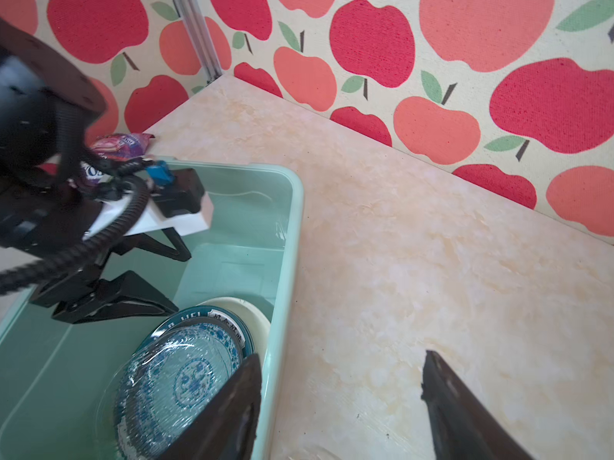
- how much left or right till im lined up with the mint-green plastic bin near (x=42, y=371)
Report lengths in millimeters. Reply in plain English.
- To line the gripper up with the mint-green plastic bin near (x=42, y=371), it needs to move 309 millimeters left.
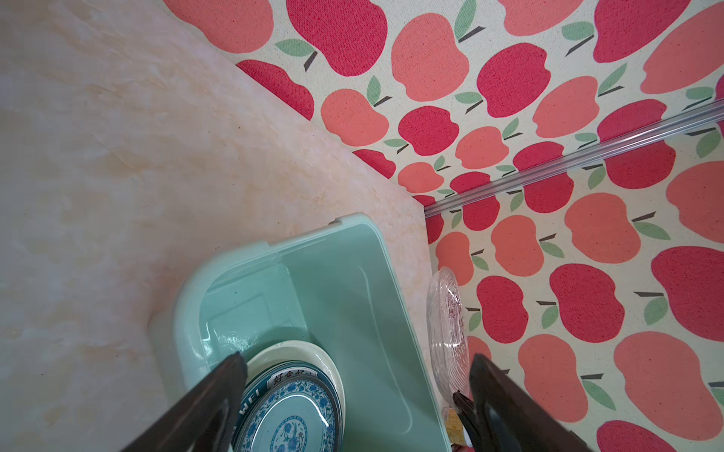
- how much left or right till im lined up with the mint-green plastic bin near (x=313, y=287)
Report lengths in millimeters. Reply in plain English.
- To line the gripper up with the mint-green plastic bin near (x=313, y=287), it needs to move 73 millimeters left.
